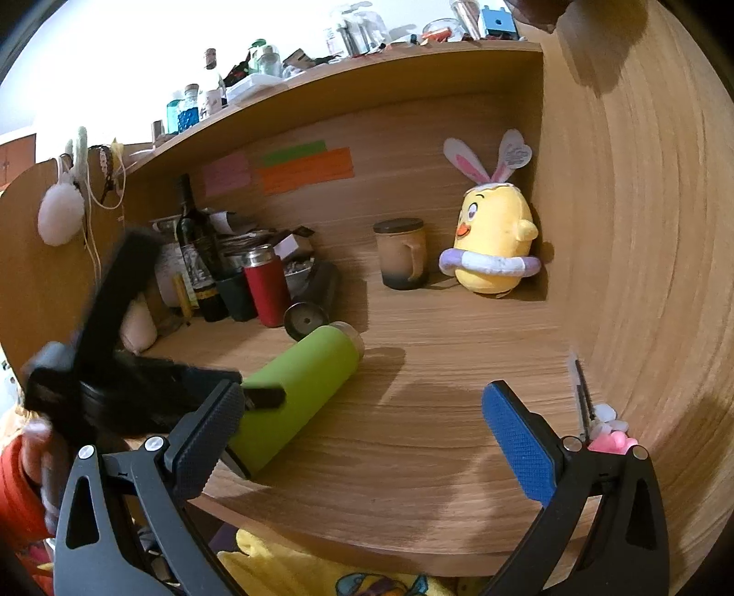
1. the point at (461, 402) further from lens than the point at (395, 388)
no
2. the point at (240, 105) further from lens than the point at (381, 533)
yes
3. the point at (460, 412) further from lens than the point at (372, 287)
no
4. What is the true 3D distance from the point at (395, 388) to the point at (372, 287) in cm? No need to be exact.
approx. 29 cm
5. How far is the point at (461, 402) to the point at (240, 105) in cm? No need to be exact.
approx. 46 cm
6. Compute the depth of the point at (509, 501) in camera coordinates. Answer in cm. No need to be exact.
approx. 14 cm
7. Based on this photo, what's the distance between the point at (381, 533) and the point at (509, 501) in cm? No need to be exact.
approx. 9 cm
